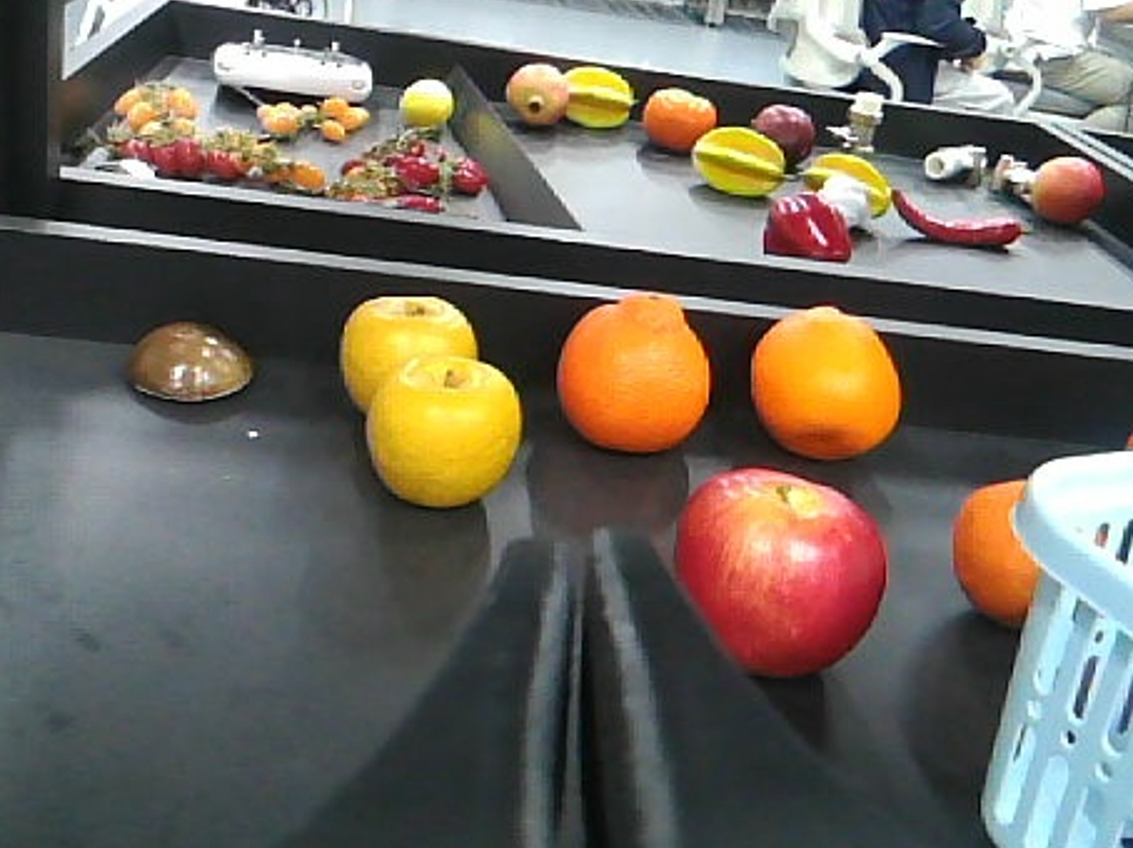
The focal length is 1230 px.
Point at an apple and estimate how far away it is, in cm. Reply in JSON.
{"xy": [777, 554], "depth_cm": 54.3}
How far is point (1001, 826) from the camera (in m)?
0.478
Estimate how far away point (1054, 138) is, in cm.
161.8
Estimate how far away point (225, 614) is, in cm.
54.8
